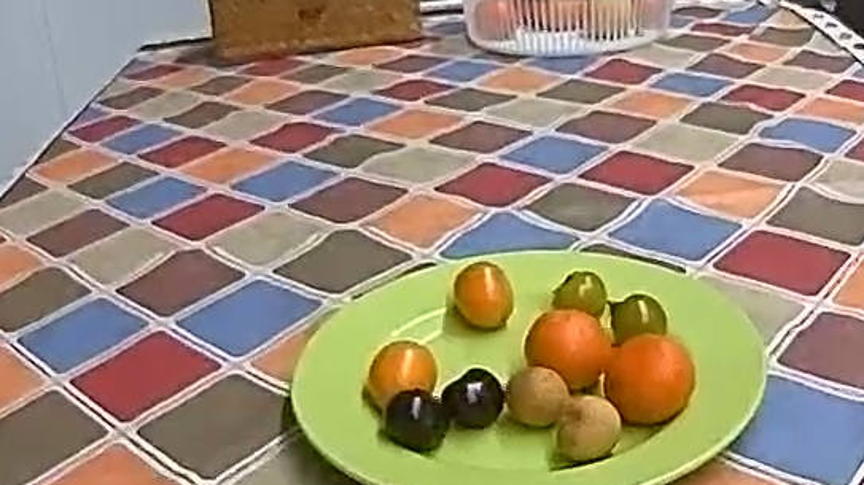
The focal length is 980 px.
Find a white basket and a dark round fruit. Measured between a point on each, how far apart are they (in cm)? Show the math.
White basket: at (516, 15), depth ≈ 103.4 cm
Dark round fruit: at (471, 403), depth ≈ 42.7 cm
Offset in the image plane ≈ 33.2 cm
Depth offset = 103.4 − 42.7 = 60.7 cm
Total distance = √(offset in the image plane² + depth offset²) = √(33.2² + 60.7²) = 69.2 cm
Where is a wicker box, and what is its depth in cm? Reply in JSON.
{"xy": [339, 0], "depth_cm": 110.9}
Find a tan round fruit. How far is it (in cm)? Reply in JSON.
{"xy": [587, 431], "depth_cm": 40.1}
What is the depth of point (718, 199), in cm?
66.8
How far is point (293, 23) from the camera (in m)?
1.11
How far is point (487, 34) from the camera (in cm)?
107.7
